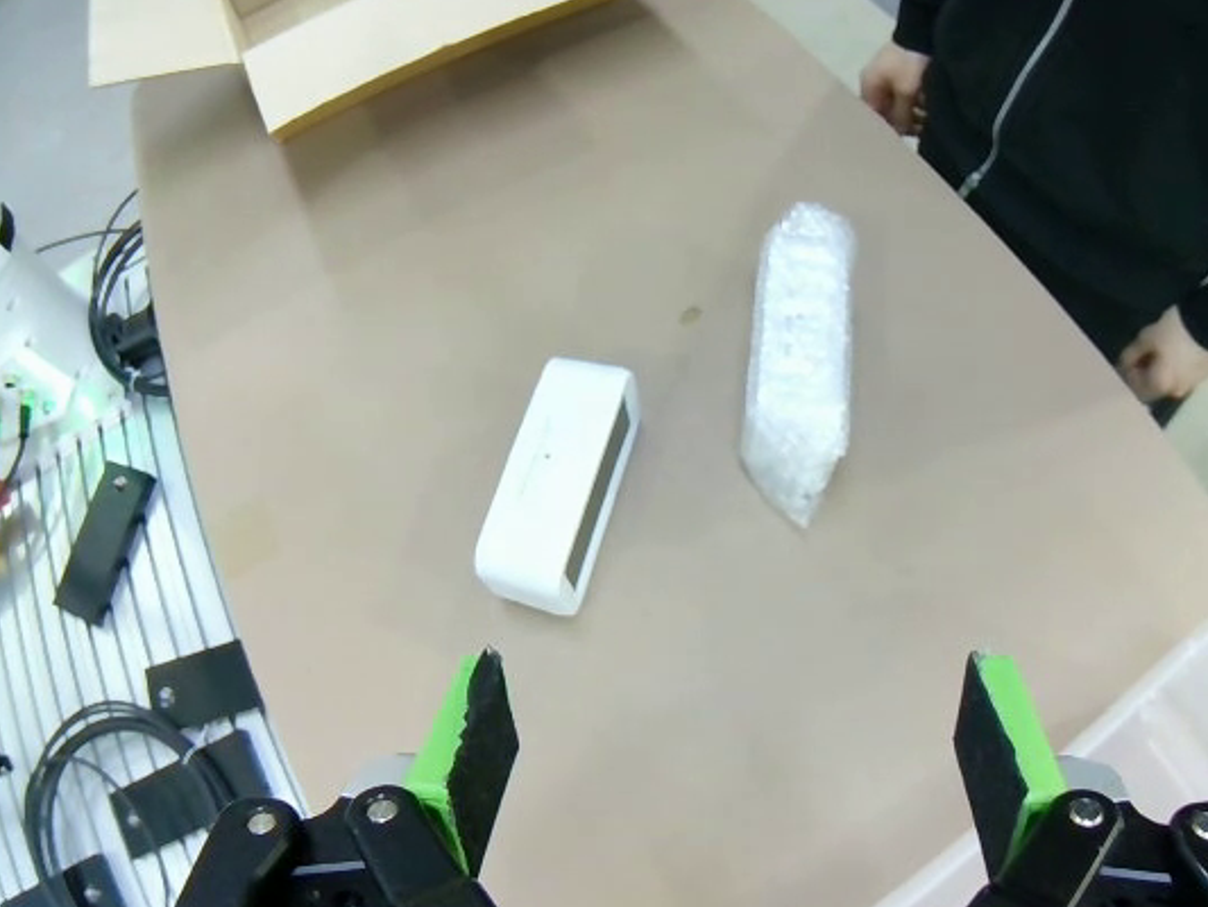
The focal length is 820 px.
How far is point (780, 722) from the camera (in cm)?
43.8
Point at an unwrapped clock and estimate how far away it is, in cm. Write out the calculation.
Position in the image: (558, 486)
Endpoints: (519, 604), (596, 362)
Size in pixels = √((596 - 519)² + (604 - 362)²) = 254 px
True size ≈ 13.8 cm
Distance = focal length · true size / size in pixels = 820 · 13.8 / 254 = 44.6 cm
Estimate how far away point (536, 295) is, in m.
0.560
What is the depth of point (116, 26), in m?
0.528
